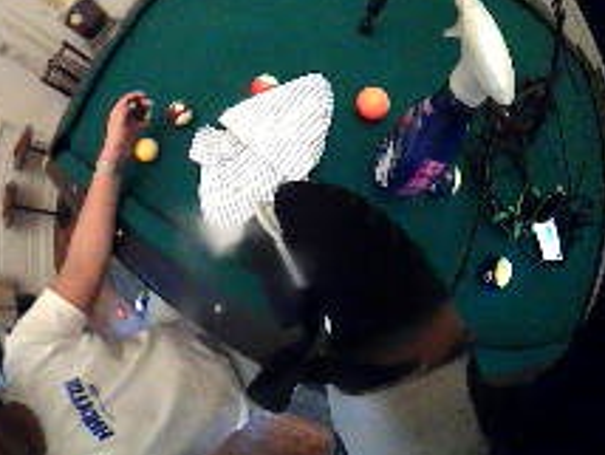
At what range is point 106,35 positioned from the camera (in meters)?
1.013

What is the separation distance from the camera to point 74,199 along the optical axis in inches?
16.14

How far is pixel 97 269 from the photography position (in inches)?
13.33

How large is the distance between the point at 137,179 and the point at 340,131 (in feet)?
1.559

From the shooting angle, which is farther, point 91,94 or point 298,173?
point 91,94

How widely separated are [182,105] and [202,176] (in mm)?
169

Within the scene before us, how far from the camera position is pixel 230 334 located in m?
0.352

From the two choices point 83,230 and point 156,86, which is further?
point 156,86

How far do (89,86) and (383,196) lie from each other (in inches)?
40.54

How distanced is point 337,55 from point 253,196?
358 mm

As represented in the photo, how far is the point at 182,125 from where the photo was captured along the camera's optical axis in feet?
1.276

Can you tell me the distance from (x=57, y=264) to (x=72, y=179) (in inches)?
80.38

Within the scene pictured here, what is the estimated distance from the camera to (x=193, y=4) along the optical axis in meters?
0.434

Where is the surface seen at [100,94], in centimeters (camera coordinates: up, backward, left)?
(45.1, -46.3, 72.1)

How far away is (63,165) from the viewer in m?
0.422

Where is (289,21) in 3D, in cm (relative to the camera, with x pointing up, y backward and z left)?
(51.0, -39.5, 0.0)

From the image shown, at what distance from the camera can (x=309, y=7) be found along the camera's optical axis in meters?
0.391

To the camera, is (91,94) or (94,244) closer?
(94,244)

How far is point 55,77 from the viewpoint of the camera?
90.2cm

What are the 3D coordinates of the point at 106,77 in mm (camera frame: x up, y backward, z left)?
(540, -467, 730)

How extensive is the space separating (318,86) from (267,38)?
0.250 meters
